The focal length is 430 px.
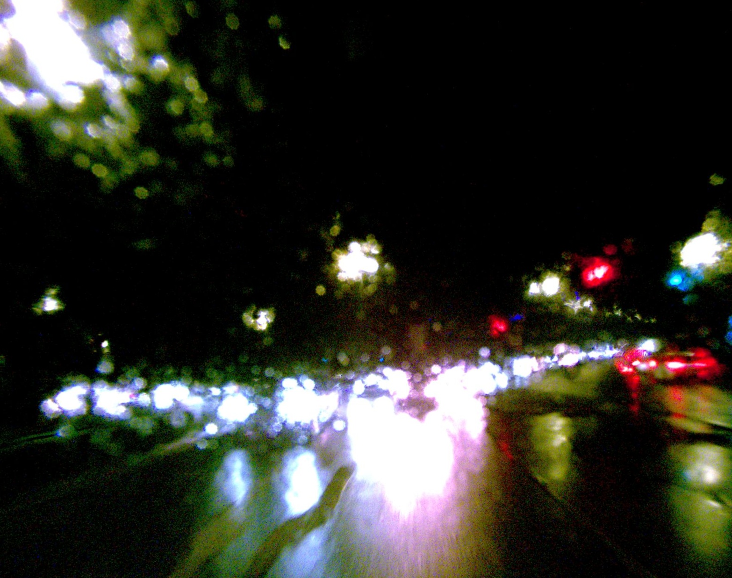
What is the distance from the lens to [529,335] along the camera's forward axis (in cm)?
4035

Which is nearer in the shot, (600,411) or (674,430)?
(674,430)

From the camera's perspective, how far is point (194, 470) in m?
7.17

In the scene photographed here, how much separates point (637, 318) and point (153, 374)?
274ft

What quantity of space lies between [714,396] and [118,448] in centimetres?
2354

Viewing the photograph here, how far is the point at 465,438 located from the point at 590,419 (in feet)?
14.3

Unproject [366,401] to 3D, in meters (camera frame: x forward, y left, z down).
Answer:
(21.68, 0.01, 5.78)

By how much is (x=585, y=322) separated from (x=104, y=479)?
38.4ft

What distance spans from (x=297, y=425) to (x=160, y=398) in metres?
24.9

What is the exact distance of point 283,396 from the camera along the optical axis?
9.07 m

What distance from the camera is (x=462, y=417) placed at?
40.2ft

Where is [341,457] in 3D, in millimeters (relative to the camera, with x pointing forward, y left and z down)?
(7480, 471, 3043)

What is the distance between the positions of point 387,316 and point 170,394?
38.8 m

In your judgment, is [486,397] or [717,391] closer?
[486,397]

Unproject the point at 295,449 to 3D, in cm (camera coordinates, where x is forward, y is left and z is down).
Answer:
(865, 150, 332)

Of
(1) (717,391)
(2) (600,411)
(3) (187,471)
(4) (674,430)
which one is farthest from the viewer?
(1) (717,391)

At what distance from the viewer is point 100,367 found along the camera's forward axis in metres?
74.4

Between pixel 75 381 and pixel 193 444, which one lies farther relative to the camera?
pixel 75 381

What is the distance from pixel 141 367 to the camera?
69.6m

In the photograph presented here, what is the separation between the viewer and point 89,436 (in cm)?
737

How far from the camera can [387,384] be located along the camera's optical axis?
72.3 ft

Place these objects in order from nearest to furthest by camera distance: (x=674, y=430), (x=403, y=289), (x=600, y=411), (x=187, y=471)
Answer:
(x=187, y=471), (x=674, y=430), (x=600, y=411), (x=403, y=289)

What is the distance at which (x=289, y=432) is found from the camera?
349 inches
